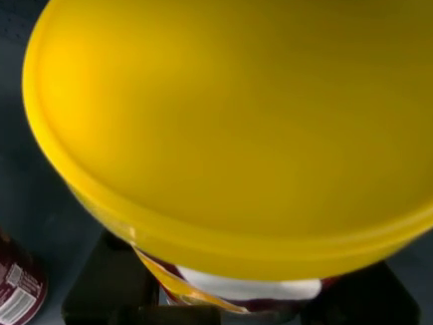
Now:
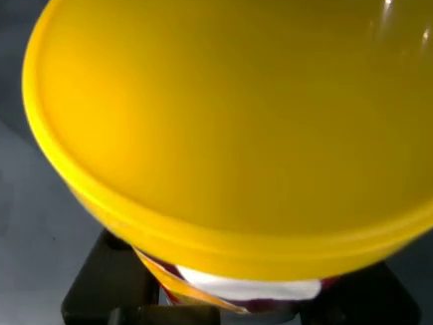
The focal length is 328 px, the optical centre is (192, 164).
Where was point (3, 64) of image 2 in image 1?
out of view
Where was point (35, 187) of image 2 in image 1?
out of view
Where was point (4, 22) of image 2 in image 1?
out of view
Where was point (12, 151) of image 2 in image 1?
out of view
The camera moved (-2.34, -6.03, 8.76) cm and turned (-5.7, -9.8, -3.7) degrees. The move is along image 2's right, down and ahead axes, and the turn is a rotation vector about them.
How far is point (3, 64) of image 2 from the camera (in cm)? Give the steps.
Same point in image 1: out of view, so can't triangulate
Estimated depth ≈ 35.0 cm
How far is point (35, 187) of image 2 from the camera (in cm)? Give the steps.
Same point in image 1: out of view, so can't triangulate
Estimated depth ≈ 27.0 cm
